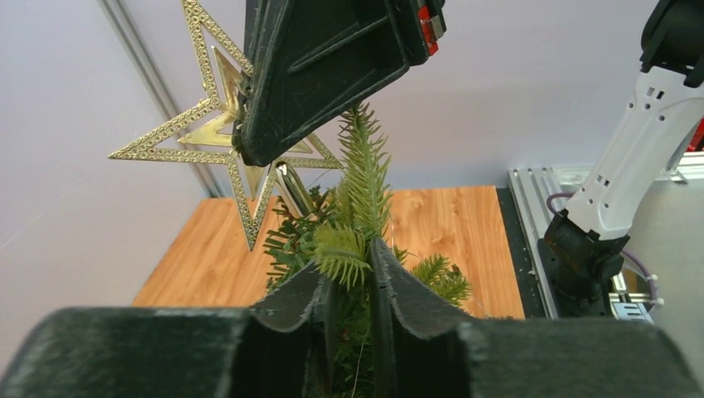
| sideways alignment to the gold star @ (x=208, y=134) | 50 millimetres left. |
| remaining TCP advance to the gold star @ (x=208, y=134) | 14 millimetres. |
